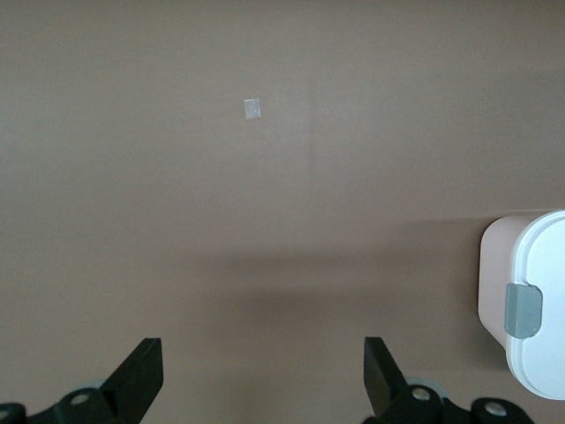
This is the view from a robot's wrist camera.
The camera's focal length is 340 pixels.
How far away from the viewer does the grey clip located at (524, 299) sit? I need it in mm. 405
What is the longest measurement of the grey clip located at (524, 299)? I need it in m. 0.066
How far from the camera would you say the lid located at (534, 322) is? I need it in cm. 40.7
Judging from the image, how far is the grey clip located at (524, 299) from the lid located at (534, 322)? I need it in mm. 31
